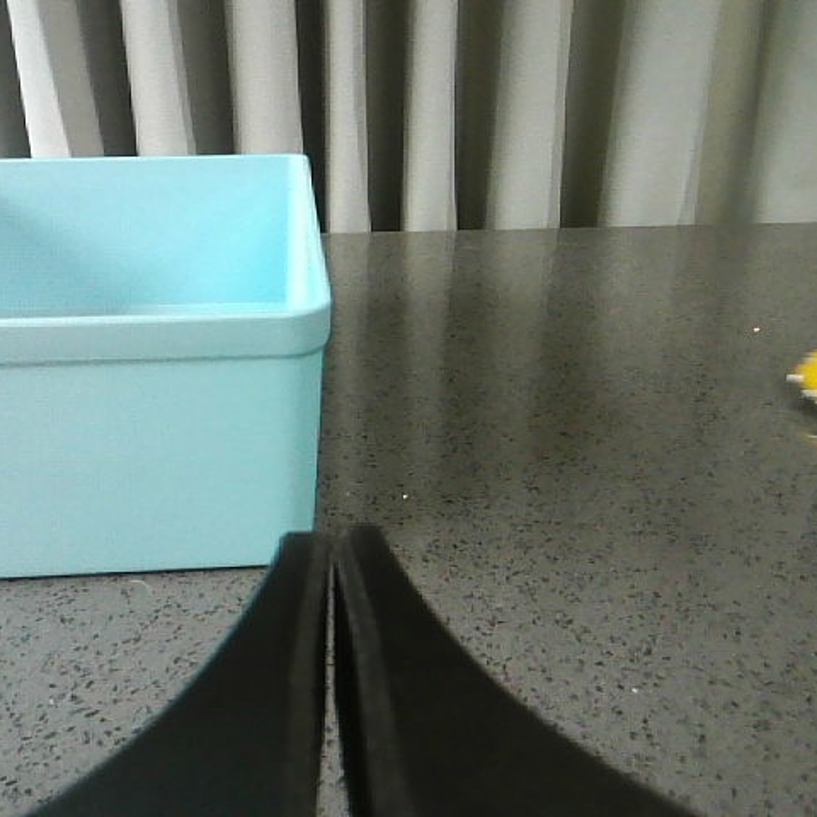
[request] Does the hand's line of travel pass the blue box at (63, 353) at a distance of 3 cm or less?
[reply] No.
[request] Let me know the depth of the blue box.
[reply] About 25.6 cm.
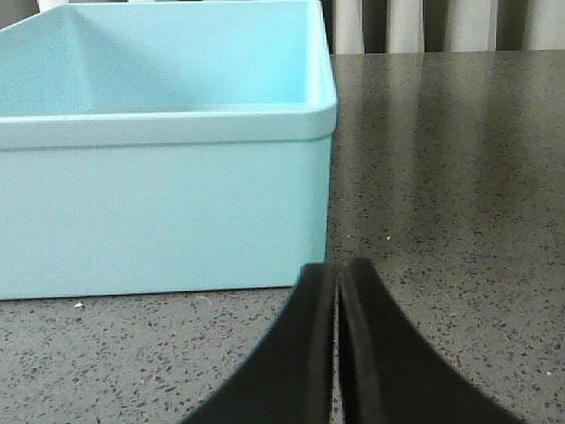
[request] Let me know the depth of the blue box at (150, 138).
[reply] About 25.7 cm.
